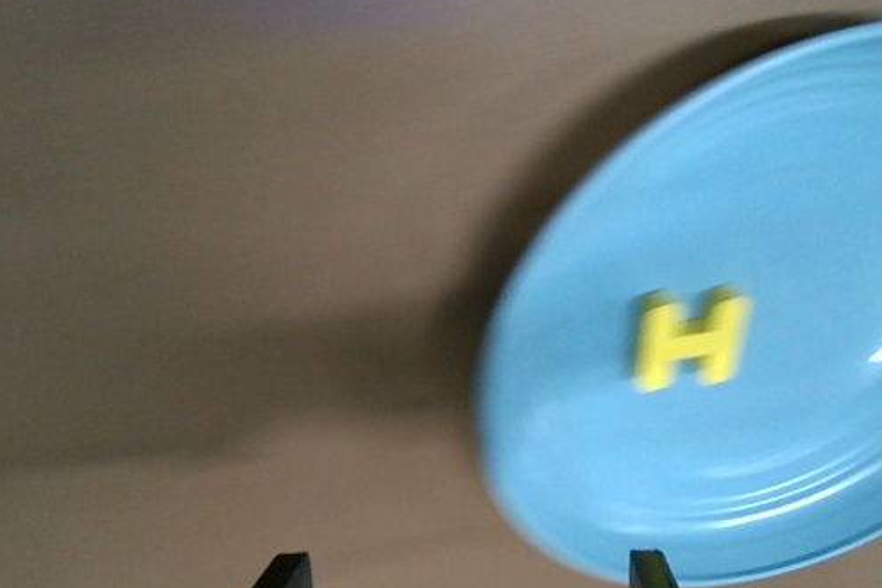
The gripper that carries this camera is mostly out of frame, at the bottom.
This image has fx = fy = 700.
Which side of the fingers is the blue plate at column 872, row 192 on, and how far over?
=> Right by 110 millimetres.
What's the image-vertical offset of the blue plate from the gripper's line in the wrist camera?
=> Up by 92 millimetres.
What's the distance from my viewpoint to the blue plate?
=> 192 millimetres.
